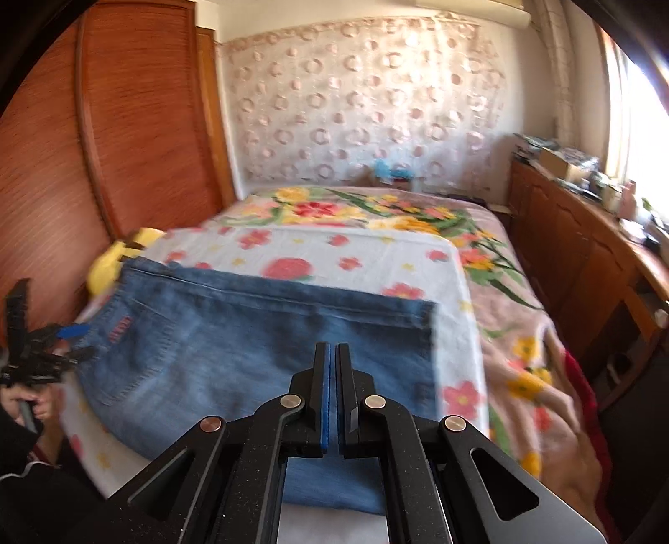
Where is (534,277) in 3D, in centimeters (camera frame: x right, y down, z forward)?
(125.6, -5.7, 125.0)

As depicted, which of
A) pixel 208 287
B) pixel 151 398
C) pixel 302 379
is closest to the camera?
pixel 302 379

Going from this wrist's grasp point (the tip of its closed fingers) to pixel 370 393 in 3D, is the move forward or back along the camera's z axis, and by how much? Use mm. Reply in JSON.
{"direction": "back", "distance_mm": 40}

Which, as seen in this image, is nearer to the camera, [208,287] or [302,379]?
[302,379]

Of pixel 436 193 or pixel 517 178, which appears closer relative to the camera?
pixel 517 178

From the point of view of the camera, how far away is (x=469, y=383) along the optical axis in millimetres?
226

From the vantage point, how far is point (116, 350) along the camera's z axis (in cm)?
26.5

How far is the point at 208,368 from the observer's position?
0.246 meters

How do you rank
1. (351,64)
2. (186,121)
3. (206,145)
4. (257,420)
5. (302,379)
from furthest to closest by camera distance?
(351,64)
(206,145)
(186,121)
(302,379)
(257,420)

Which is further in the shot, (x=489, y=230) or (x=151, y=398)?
(x=489, y=230)

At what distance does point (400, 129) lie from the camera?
1658mm

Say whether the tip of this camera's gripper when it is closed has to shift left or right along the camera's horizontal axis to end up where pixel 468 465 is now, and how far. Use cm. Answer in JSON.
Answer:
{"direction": "right", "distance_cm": 3.6}

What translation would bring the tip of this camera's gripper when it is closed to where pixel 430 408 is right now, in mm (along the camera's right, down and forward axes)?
(87, 72, 74)

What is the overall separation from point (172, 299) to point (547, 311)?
1623 millimetres

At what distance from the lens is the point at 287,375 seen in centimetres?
24.3

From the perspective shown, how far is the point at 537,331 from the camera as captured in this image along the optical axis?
53.5 centimetres

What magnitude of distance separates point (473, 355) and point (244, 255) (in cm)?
38.7

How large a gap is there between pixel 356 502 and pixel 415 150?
6.829 ft

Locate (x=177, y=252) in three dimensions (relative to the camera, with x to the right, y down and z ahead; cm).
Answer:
(-32.7, -7.2, 48.3)

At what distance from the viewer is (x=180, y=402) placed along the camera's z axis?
20.8cm

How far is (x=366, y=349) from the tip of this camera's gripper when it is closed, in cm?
14.0

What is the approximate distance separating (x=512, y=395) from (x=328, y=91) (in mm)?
2105

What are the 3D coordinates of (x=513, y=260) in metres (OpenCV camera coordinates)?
(0.705, -0.104, 0.828)

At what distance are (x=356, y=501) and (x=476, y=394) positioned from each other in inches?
6.07

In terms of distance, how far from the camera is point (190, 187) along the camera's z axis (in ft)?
3.691

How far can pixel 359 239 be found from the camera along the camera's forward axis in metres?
0.456

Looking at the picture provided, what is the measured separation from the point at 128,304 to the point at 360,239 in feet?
1.348
